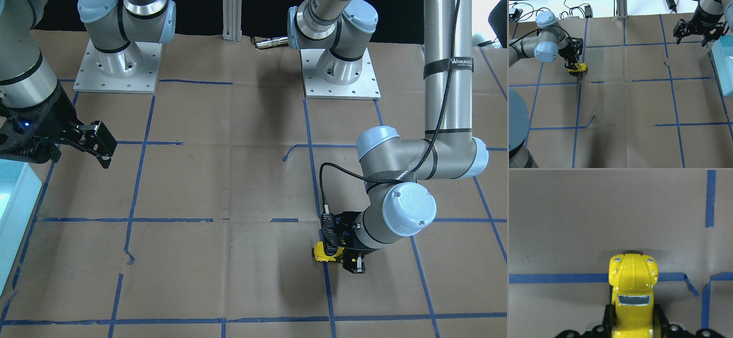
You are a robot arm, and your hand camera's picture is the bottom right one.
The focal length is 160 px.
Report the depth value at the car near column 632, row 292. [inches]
The depth is 5.6 in.
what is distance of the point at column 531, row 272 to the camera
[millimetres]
It's 177 mm away.
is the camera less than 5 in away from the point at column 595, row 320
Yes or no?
no
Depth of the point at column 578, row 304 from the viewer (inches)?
Roughly 7.2 in.
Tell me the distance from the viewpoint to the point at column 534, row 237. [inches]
It's 6.9 in away.
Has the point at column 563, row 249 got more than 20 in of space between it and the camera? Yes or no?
no
